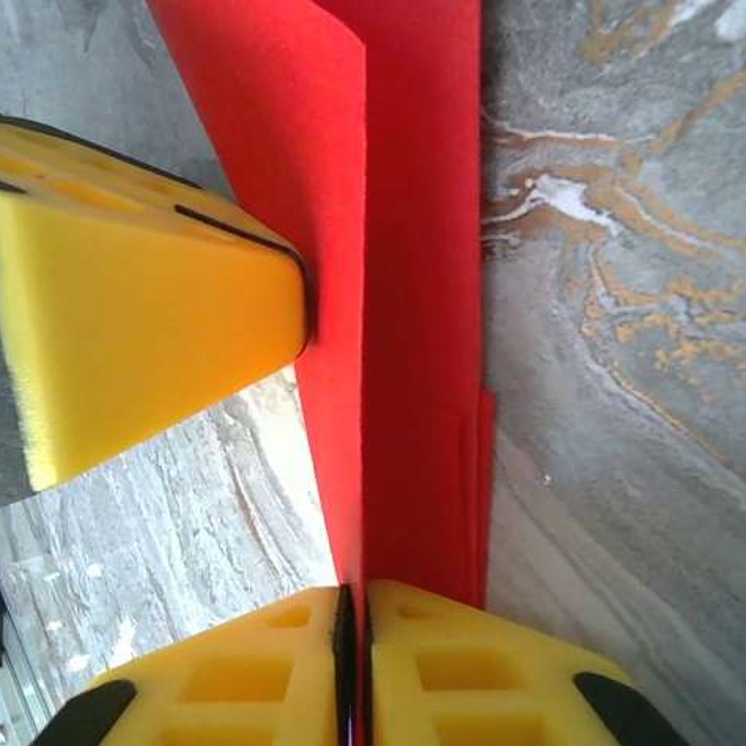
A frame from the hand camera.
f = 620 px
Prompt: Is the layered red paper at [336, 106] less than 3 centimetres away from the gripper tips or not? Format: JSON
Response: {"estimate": false}

